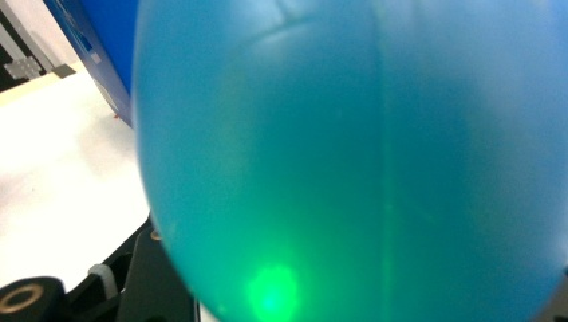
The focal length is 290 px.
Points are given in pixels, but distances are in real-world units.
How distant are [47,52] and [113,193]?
1480 mm

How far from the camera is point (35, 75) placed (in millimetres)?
1348

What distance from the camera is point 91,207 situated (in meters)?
0.21

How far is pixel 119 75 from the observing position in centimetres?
19.4

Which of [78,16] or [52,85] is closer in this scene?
[78,16]

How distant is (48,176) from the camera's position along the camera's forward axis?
0.24 m

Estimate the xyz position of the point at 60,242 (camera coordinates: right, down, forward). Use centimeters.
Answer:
(-14.9, 5.5, 19.4)

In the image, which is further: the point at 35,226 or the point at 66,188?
the point at 66,188

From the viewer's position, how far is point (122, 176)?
9.14 inches

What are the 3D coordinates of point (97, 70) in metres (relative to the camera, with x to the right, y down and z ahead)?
(-0.144, -0.070, 0.223)

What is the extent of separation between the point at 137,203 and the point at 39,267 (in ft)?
0.22

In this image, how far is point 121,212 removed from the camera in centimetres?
20.8

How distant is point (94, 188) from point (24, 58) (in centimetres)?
156.4

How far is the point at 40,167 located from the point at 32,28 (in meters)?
1.39

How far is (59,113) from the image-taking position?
301 mm

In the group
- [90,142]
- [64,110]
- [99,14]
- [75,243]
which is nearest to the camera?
[99,14]

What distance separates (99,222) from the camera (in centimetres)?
20.3

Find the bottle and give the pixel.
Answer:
[348,154]
